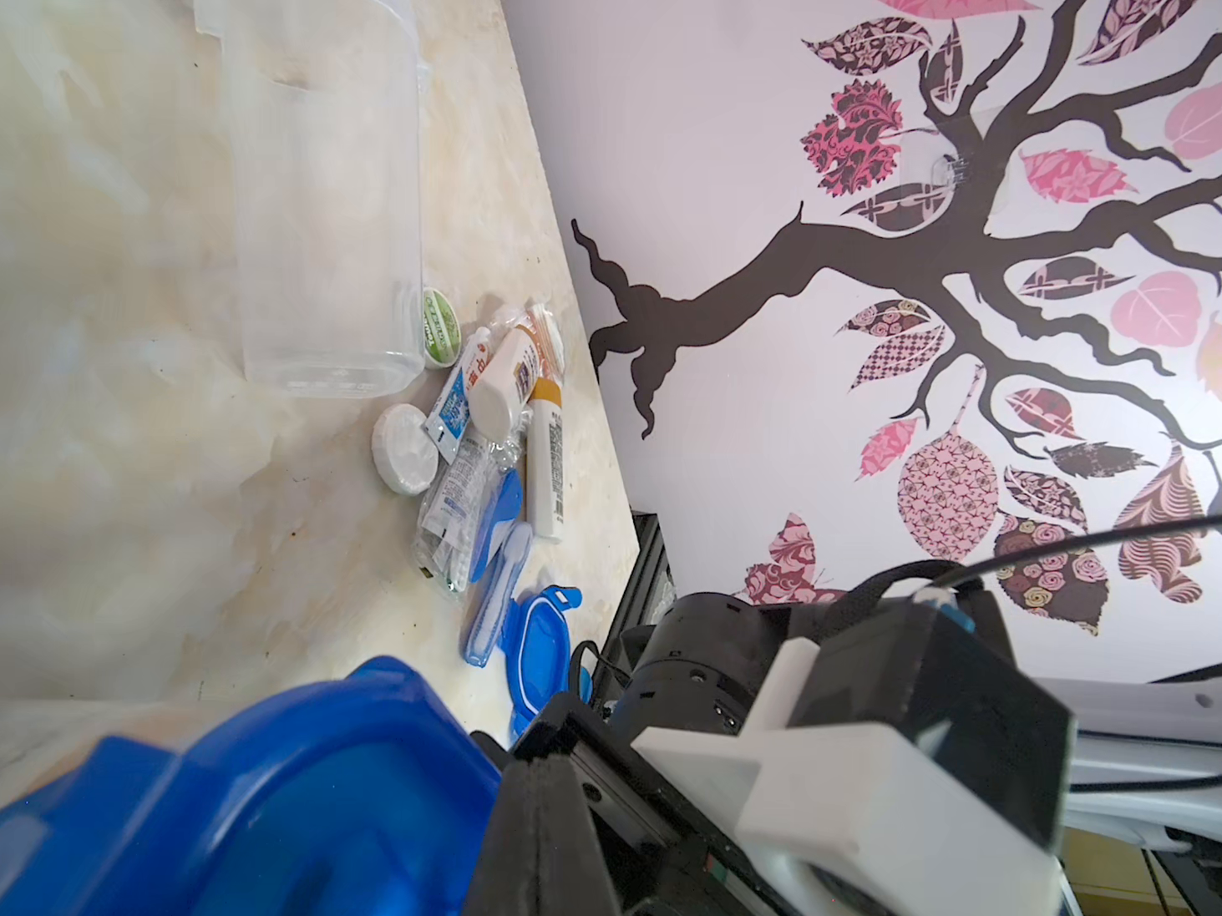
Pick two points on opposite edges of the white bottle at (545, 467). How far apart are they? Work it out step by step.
Real size ≈ 11.9 cm
Opposite edges: (545, 378), (545, 538)
Size in pixels = 538 − 378 = 160 px
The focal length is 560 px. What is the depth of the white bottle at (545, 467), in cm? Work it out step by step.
Distance from the camera = focal length × real size ÷ size in pixels = 560 × 11.9 ÷ 160 = 41.6 cm
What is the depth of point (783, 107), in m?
0.539
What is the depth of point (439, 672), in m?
0.319
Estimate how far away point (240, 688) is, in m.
0.212
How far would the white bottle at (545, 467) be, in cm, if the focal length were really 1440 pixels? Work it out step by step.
Distance from the camera = focal length × real size ÷ size in pixels = 1440 × 11.9 ÷ 160 = 107.1 cm
